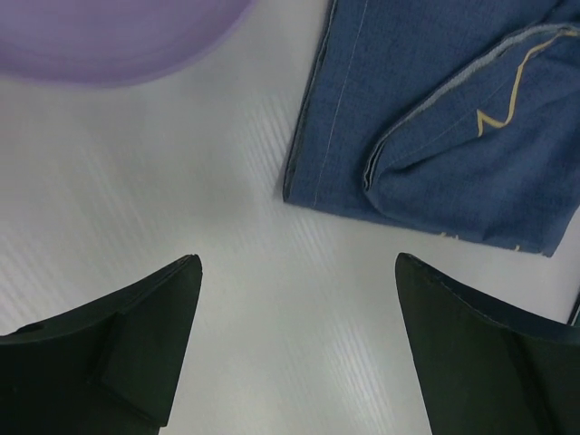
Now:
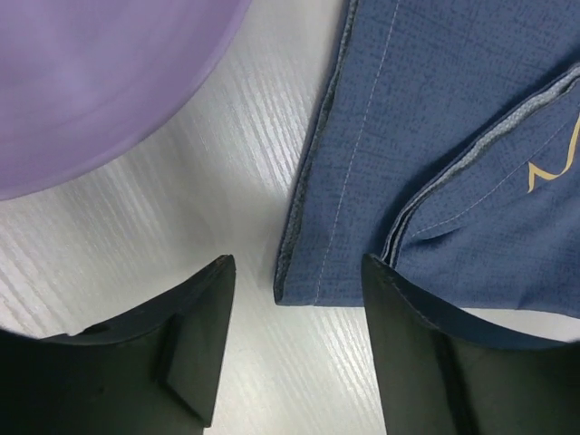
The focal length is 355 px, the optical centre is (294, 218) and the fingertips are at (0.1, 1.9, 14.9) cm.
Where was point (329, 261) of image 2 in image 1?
[324, 175]
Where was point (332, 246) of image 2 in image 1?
[326, 162]
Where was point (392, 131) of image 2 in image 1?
[369, 79]
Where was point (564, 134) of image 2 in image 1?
[504, 91]
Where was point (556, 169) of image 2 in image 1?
[501, 118]
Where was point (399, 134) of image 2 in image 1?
[374, 82]
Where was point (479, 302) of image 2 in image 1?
[448, 229]
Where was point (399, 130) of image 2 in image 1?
[374, 79]
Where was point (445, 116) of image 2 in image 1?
[409, 71]
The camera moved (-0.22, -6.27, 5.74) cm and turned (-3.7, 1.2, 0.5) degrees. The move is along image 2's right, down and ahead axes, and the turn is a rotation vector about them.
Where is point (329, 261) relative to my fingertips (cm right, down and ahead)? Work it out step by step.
Match in image 1: (324, 175)
Lens distortion: small
Without the rotation = (324, 175) rotated by (3.7, -1.2, -0.5) degrees = (316, 151)
Disparity in y = 151 - 261 = -110 px
Pixels from centre = 151 - 218 = -67 px
Depth = (focal length * move down - pixels from centre * move ahead) / disparity = (355 * (-6.27) - (-67) * 5.74) / (-110) = (-2225.85 - (-384.58)) / (-110) = -1841.27 / (-110) = 16.7 cm
Right of the camera = (x - centre x) * depth / focal length = (329 - 294) * 16.7 / 355 = 1.6 cm
Down from the camera = (y - centre y) * depth / focal length = (261 - 218) * 16.7 / 355 = 2.0 cm
From the fingertips = (right, down, depth) - fingertips = (1.6, 2.0, 16.7) - (0.1, 1.9, 14.9) = (1.5, 0.1, 1.8) cm
Between the fingers? maybe
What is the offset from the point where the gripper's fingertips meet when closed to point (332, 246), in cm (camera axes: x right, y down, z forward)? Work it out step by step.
Match in image 1: (326, 162)
Lens distortion: small
Without the rotation = (326, 162) rotated by (3.7, -1.2, -0.5) degrees = (318, 138)
Disparity in y = 138 - 246 = -108 px
Pixels from centre = 138 - 218 = -80 px
Depth = (focal length * move down - pixels from centre * move ahead) / disparity = (355 * (-6.27) - (-80) * 5.74) / (-108) = (-2225.85 - (-459.2)) / (-108) = -1766.65 / (-108) = 16.4 cm
Right of the camera = (x - centre x) * depth / focal length = (332 - 294) * 16.4 / 355 = 1.8 cm
Down from the camera = (y - centre y) * depth / focal length = (246 - 218) * 16.4 / 355 = 1.3 cm
From the fingertips = (right, down, depth) - fingertips = (1.8, 1.3, 16.4) - (0.1, 1.9, 14.9) = (1.7, -0.6, 1.5) cm
Between the fingers? maybe
